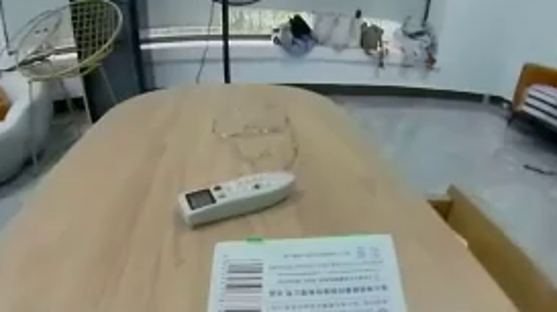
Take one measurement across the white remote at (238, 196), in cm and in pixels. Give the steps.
Physical size ≈ 12.5 cm
Endpoints: (180, 213), (294, 182)
Size in pixels = √((294 − 180)² + (213 − 182)²) = 118 px
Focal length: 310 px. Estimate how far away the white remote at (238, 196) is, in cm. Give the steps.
Distance = focal length × physical size / size in pixels = 310 × 12.5 / 118 = 32.8 cm
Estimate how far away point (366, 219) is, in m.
0.33
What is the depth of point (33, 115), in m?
1.07
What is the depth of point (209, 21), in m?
2.04
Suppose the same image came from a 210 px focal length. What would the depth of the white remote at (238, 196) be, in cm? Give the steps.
Distance = focal length × physical size / size in pixels = 210 × 12.5 / 118 = 22.2 cm
